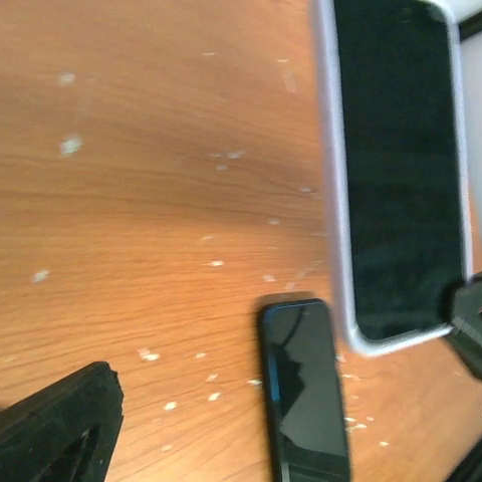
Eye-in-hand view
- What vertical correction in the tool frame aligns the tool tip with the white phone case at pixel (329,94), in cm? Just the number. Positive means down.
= -6.0
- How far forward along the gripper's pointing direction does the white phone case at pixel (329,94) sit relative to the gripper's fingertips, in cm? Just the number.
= 8.5
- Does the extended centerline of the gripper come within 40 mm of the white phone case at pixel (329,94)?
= nope
